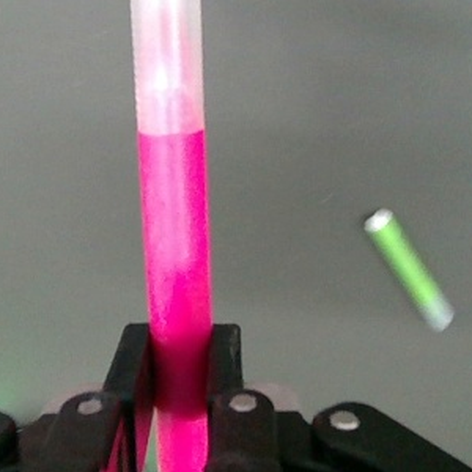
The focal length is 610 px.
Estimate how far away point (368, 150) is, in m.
0.448
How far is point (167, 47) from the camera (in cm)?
12.4
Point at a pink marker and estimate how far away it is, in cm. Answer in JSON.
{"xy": [177, 243], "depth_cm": 13.4}
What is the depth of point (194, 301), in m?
0.138
